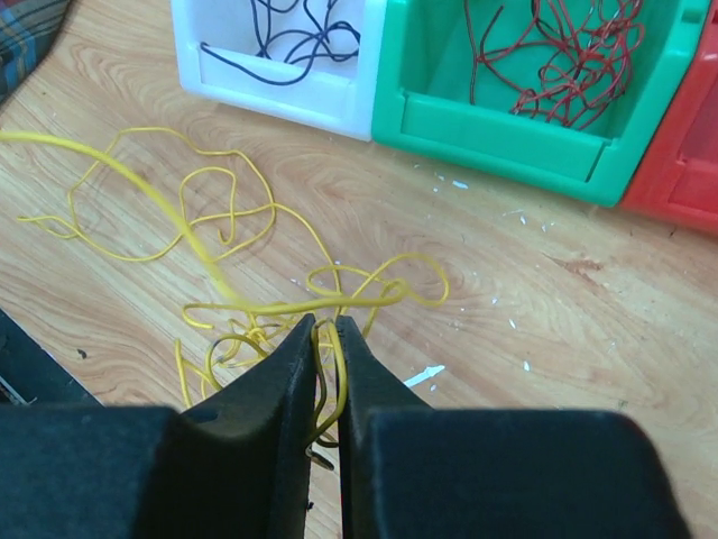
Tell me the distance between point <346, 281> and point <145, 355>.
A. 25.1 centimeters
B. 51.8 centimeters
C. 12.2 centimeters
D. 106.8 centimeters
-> C.
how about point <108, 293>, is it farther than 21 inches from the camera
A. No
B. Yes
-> A.
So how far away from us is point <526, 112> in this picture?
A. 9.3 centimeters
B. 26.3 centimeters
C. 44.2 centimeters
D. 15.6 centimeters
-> B.
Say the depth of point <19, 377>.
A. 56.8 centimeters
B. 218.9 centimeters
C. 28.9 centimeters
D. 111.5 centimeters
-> C.
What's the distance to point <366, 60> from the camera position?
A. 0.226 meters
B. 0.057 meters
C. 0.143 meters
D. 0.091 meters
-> A.
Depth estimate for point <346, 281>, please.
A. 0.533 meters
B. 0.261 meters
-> B.
